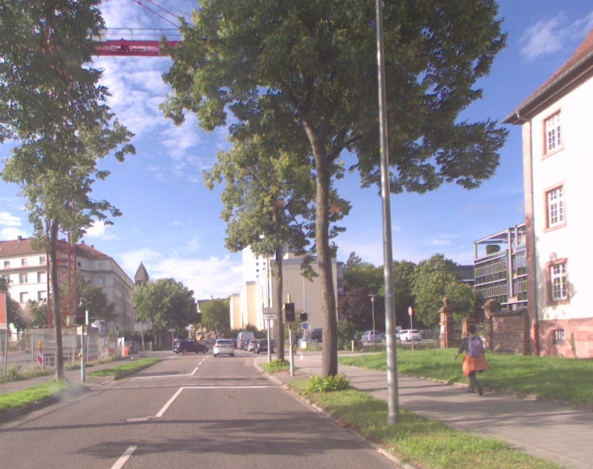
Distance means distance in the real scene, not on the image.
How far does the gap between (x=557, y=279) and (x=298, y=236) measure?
11.8 metres

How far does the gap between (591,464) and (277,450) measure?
3685 mm

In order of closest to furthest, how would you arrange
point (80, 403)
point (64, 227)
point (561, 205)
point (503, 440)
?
point (503, 440), point (80, 403), point (64, 227), point (561, 205)

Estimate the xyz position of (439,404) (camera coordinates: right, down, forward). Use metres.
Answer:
(3.02, 3.64, 11.59)

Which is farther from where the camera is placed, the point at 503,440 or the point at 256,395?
the point at 256,395

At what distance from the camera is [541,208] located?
2748cm

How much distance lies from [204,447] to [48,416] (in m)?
5.86

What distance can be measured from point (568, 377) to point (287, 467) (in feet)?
33.7

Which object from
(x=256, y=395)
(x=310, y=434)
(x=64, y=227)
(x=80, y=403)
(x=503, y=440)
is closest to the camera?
(x=503, y=440)

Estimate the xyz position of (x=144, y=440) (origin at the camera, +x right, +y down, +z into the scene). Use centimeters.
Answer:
(-240, 318, 769)

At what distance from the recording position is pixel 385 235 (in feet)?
30.6

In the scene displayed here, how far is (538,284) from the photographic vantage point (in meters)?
27.2

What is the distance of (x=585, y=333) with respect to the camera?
23796 mm

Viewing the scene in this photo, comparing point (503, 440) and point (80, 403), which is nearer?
point (503, 440)

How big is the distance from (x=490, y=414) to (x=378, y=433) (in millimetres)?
2681

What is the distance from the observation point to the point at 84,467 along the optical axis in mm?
5936

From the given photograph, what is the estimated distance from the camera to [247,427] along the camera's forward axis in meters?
9.22

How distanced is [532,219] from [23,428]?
82.9ft

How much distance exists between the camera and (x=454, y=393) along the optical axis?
13.0m

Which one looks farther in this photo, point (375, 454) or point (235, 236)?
point (235, 236)

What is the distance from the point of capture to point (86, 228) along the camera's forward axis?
16.9 meters

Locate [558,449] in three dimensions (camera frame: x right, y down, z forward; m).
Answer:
(3.17, 2.63, 6.78)

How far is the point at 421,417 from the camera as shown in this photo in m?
9.51
